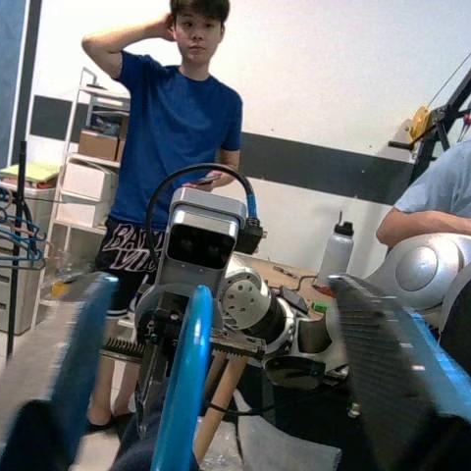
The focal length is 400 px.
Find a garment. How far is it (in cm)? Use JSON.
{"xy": [183, 118], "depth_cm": 116.9}
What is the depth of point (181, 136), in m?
1.181
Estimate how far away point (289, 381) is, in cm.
44.2
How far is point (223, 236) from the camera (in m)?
0.259
